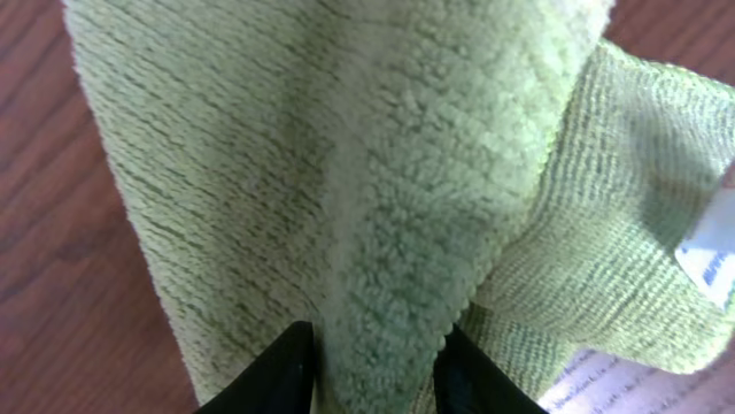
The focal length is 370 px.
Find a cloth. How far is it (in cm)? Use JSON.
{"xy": [392, 160], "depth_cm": 7.4}
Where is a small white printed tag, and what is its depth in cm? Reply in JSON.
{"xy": [705, 251], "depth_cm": 6.5}
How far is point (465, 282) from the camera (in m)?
0.07
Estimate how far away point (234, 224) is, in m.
0.10
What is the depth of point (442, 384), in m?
0.08
